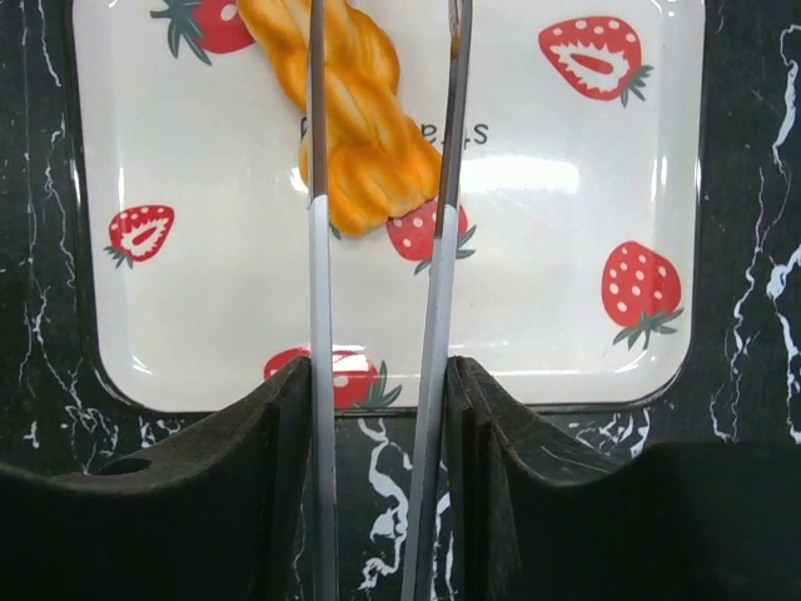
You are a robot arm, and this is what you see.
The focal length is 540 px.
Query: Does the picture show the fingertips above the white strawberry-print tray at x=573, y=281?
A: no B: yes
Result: A
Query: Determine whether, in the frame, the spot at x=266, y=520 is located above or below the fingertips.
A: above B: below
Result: B
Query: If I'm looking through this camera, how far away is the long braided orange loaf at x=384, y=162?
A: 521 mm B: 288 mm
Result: B
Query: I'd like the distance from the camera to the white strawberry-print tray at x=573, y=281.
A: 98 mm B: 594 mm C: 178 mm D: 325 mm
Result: D
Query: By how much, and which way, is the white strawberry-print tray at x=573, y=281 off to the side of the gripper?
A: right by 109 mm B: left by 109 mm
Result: A
